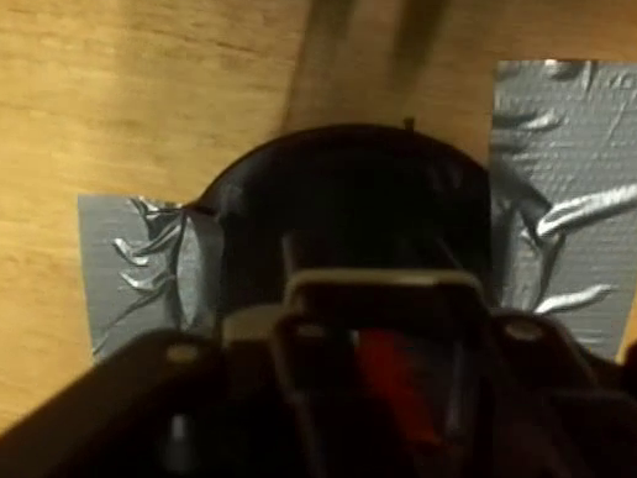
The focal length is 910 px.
Distance of the spot at pixel (458, 352) from the lens?
Options: 6.9 cm | 29.4 cm | 3.4 cm | 14.3 cm
14.3 cm

Estimate the distance from the camera to the spot at pixel (336, 182).
Options: 24.6 cm | 2.5 cm | 11.5 cm | 5.4 cm
24.6 cm

At what distance from the camera does the spot at pixel (403, 246) appear?
Options: 47.6 cm | 95.5 cm | 11.8 cm | 23.7 cm
23.7 cm

How far does the spot at pixel (448, 200) lie from the point of view of this shot?
Options: 98.1 cm | 25.3 cm | 12.9 cm | 49.8 cm
25.3 cm

